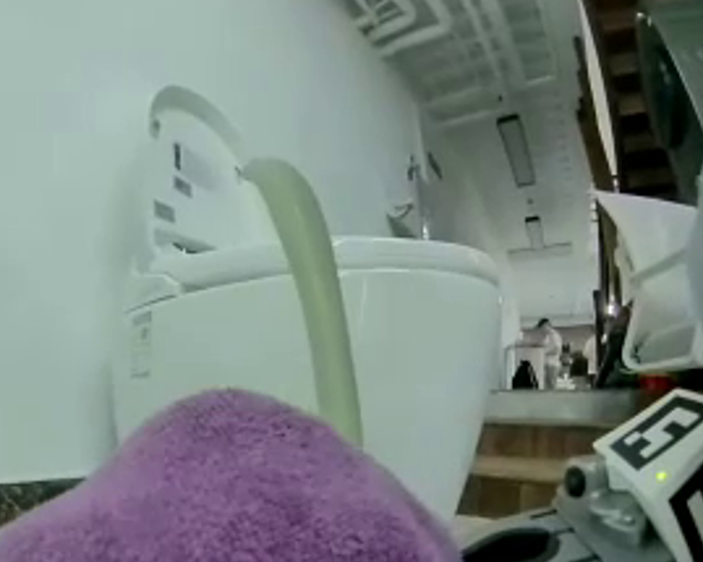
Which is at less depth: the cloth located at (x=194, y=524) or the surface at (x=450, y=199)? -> The cloth located at (x=194, y=524) is closer.
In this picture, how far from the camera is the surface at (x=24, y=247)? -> Maybe 22.8 in.
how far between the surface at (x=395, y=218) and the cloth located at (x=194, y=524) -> Best guess: 84.9 in.
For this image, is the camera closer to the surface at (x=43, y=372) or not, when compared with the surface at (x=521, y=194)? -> Yep.
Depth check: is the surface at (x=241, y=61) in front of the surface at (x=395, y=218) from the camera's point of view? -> Yep.
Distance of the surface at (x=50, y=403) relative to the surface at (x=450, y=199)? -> About 133.1 in apart.
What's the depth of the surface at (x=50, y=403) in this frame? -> 21.9 in or so.
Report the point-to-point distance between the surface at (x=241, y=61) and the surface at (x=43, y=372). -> It's about 48.3 in.
